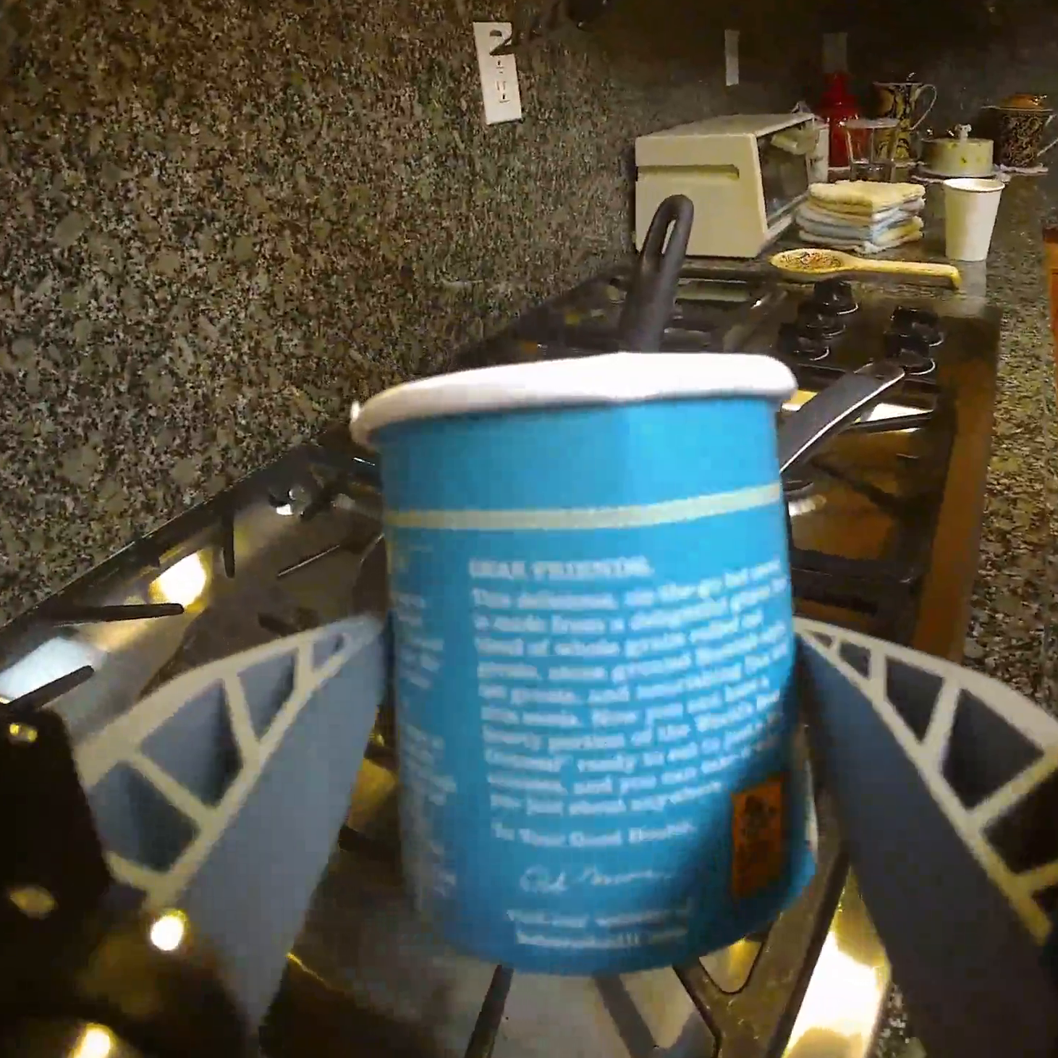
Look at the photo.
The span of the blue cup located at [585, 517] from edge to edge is 5.7 centimeters.
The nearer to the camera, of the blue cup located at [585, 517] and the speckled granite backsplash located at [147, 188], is the blue cup.
